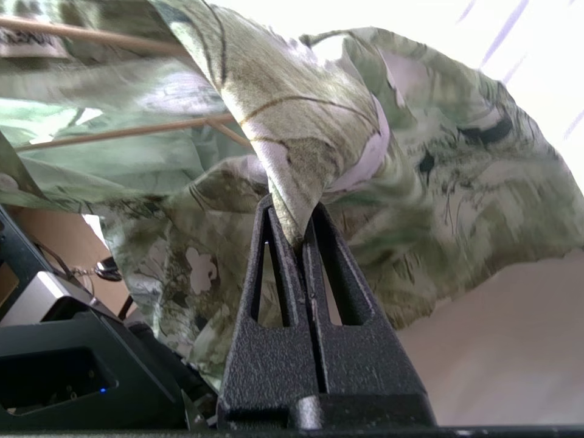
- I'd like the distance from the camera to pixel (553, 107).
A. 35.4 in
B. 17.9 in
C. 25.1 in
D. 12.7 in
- D. 12.7 in
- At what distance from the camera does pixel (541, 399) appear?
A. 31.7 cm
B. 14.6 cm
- A. 31.7 cm
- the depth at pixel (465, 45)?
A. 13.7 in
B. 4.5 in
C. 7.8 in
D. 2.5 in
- A. 13.7 in
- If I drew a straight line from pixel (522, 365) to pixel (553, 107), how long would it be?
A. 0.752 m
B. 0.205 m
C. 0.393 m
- B. 0.205 m
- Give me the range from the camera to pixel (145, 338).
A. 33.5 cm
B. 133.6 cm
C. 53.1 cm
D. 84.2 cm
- C. 53.1 cm
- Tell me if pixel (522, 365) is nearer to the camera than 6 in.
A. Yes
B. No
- B. No
